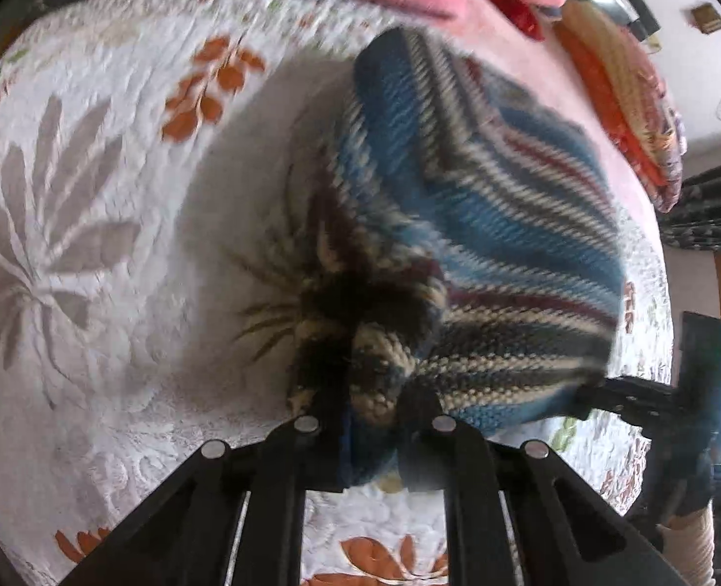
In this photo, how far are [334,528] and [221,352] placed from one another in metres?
0.12

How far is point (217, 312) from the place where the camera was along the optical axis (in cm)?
13.6

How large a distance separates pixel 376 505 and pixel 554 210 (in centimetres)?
21.0

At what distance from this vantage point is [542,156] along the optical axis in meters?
0.16

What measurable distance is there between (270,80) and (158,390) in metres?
0.20

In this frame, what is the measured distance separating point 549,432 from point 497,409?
0.17m

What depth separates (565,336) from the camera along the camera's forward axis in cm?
13.9

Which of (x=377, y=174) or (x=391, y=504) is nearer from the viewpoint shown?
(x=377, y=174)

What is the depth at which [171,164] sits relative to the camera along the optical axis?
13.1 centimetres

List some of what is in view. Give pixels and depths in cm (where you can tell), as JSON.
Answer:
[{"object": "white quilted bedspread", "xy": [102, 193]}, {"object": "striped knit garment", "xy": [471, 208], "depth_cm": 12.5}]

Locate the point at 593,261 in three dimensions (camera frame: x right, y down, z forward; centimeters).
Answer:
(15.0, -2.1, 15.2)

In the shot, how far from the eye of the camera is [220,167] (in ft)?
0.47

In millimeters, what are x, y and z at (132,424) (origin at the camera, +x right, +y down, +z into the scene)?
(-114, 64, 107)

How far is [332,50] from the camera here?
181 mm

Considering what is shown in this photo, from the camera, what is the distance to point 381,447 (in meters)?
0.09

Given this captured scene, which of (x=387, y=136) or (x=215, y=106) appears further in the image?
(x=215, y=106)

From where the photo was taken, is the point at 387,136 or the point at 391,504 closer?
the point at 387,136

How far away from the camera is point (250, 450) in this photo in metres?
0.07
